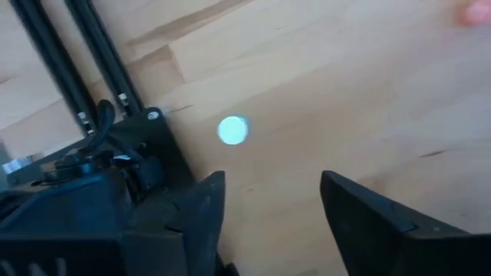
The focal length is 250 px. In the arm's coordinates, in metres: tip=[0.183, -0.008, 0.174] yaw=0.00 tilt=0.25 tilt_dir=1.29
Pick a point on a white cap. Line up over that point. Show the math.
White cap: pixel (232, 131)
Where the gripper would land: (245, 139)
Offset right in the image ~ -0.015 m
Offset up in the image ~ 0.015 m
Image right, in the arm's axes = (cos(yaw), sin(yaw)) = (cos(0.00), sin(0.00)) = (1.000, 0.000)
Image up, in the arm's axes = (-sin(yaw), cos(yaw)) = (0.000, 1.000)
Move = offset right * image right + offset up * image up = -0.015 * (1.000, 0.000) + 0.015 * (0.000, 1.000) = (-0.015, 0.015) m
New position = tip + move = (0.183, -0.008) + (-0.015, 0.015) = (0.168, 0.007) m
Length of the move = sqrt((-0.015)**2 + 0.015**2) = 0.021 m
Lined up to begin with (within 0.02 m)? 0.021 >= 0.02, so no
